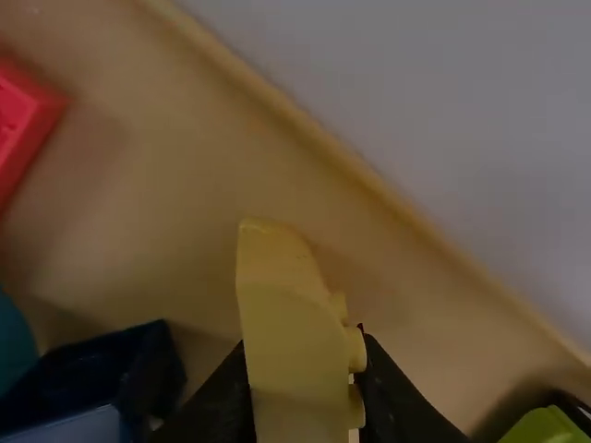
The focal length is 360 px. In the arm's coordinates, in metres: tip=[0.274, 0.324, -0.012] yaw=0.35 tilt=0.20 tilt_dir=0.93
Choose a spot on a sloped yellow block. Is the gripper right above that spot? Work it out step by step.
Sloped yellow block: pixel (287, 341)
Where the gripper would land: (305, 355)
Offset right in the picture ≈ -0.006 m
Offset up in the picture ≈ 0.018 m
Picture right, in the arm's axes = (cos(yaw), sin(yaw)) = (cos(0.35), sin(0.35)) = (0.939, 0.343)
Picture up, in the arm's axes = (-sin(yaw), cos(yaw)) = (-0.343, 0.939)
Move = offset right · picture right + offset up · picture up = -0.006 · (0.939, 0.343) + 0.018 · (-0.343, 0.939) = (-0.012, 0.015) m
Target = tip + move = (0.274, 0.324) + (-0.012, 0.015) = (0.262, 0.339) m
Distance to move = √((-0.012)² + 0.015²) = 0.019 m
Lined up (within 0.02 m)? 0.019 < 0.02, so yes
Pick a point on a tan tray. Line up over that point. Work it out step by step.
Tan tray: pixel (308, 124)
Where the gripper would land: (305, 355)
Offset right in the picture ≈ 0.002 m
Offset up in the picture ≈ 0.058 m
Picture right, in the arm's axes = (cos(yaw), sin(yaw)) = (cos(0.35), sin(0.35)) = (0.939, 0.343)
Picture up, in the arm's axes = (-sin(yaw), cos(yaw)) = (-0.343, 0.939)
Move = offset right · picture right + offset up · picture up = 0.002 · (0.939, 0.343) + 0.058 · (-0.343, 0.939) = (-0.018, 0.055) m
Target = tip + move = (0.274, 0.324) + (-0.018, 0.055) = (0.256, 0.379) m
Distance to move = √((-0.018)² + 0.055²) = 0.058 m
Lined up before the move (within 0.02 m)? 0.058 ≥ 0.02, so no
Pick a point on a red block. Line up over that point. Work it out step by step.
Red block: pixel (23, 120)
Where the gripper would land: (305, 355)
Offset right in the picture ≈ -0.052 m
Offset up in the picture ≈ 0.061 m
Picture right, in the arm's axes = (cos(yaw), sin(yaw)) = (cos(0.35), sin(0.35)) = (0.939, 0.343)
Picture up, in the arm's axes = (-sin(yaw), cos(yaw)) = (-0.343, 0.939)
Move = offset right · picture right + offset up · picture up = -0.052 · (0.939, 0.343) + 0.061 · (-0.343, 0.939) = (-0.070, 0.039) m
Target = tip + move = (0.274, 0.324) + (-0.070, 0.039) = (0.204, 0.363) m
Distance to move = √((-0.070)² + 0.039²) = 0.080 m
Lined up before the move (within 0.02 m)? 0.080 ≥ 0.02, so no
